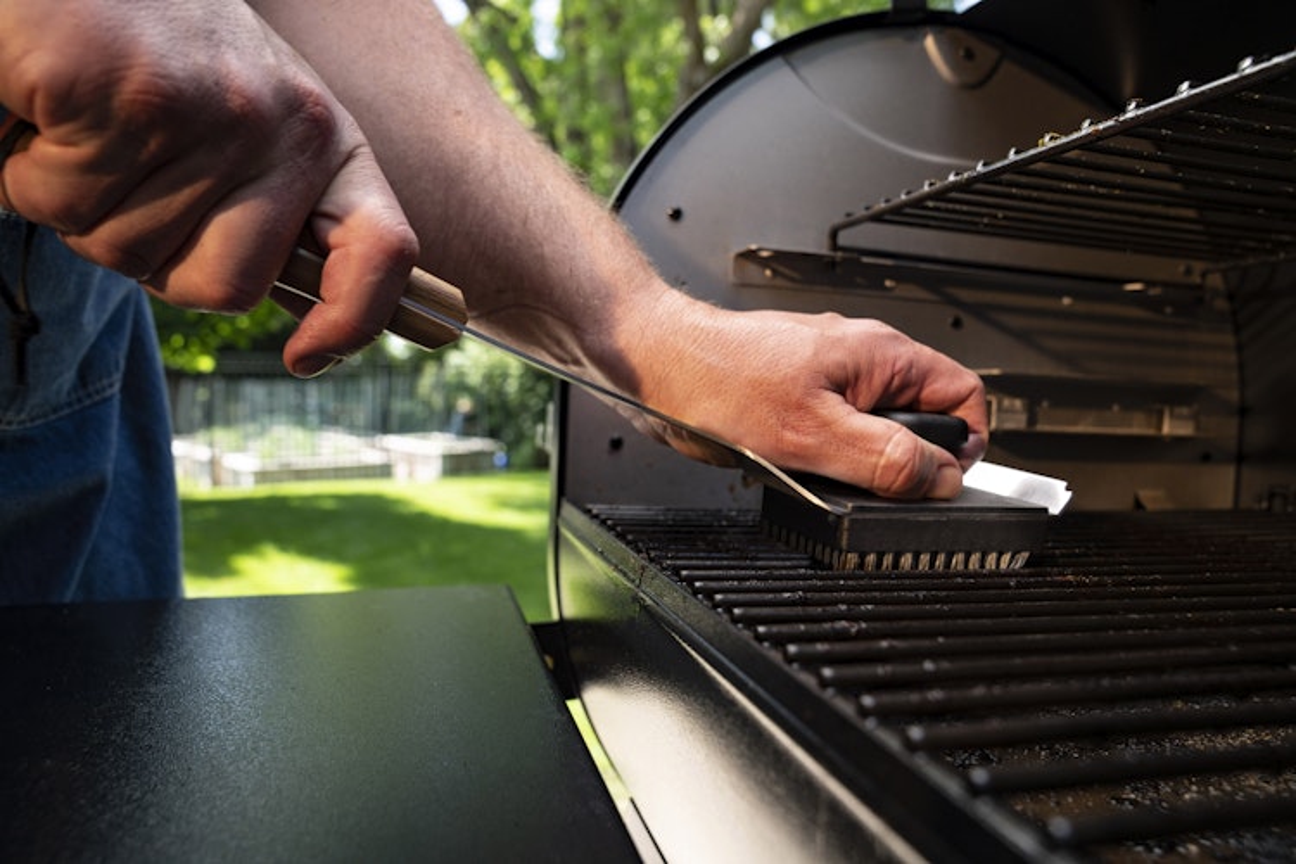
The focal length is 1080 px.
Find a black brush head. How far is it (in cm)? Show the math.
Position in the image: (906, 531)
Endpoints: (761, 517), (1044, 534)
Size in the image = √((1044 - 761)² + (534 - 517)²) = 284 px
Actual size ≈ 13.2 cm
Distance = focal length × actual size / size in the image = 1080 × 13.2 / 284 = 50.2 cm
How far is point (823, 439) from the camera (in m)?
0.54
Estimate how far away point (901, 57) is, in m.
0.73
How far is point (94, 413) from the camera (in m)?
0.73
